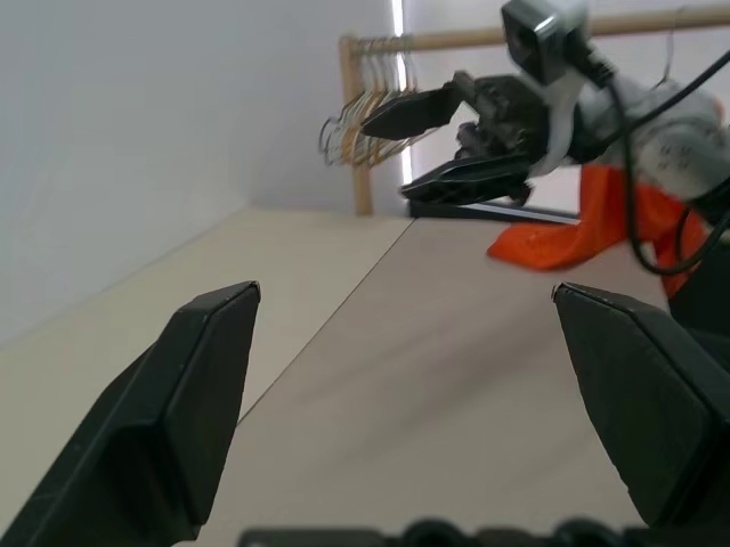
depth to pixel <457, 407>	42.3 centimetres
true distance pixel <457, 407> to pixel <720, 523>	37.5 centimetres
range offset pixel <326, 292> behind pixel <187, 465>	55.8 centimetres
